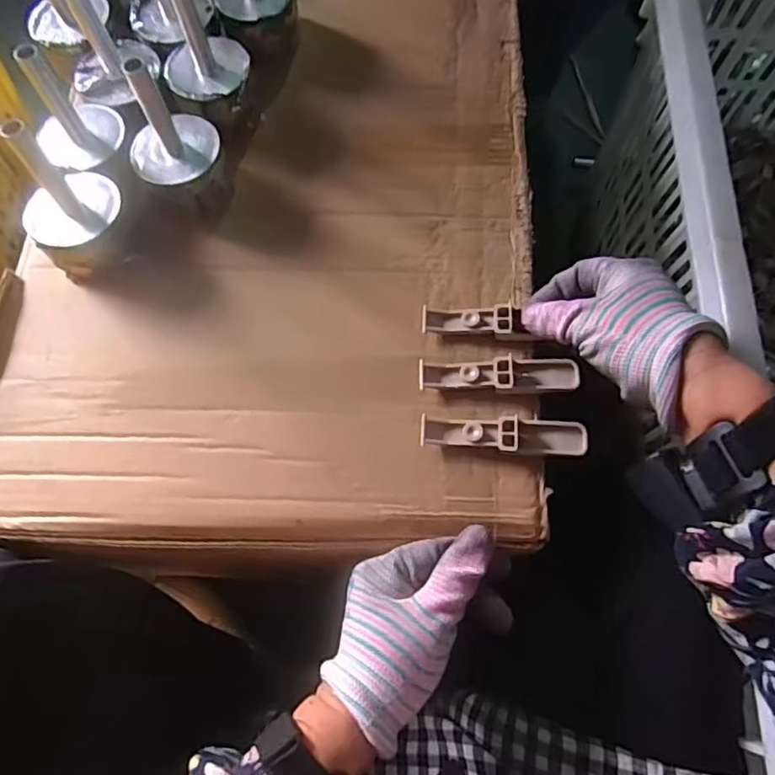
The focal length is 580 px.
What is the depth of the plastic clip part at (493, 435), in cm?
35.4
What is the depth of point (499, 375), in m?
0.36
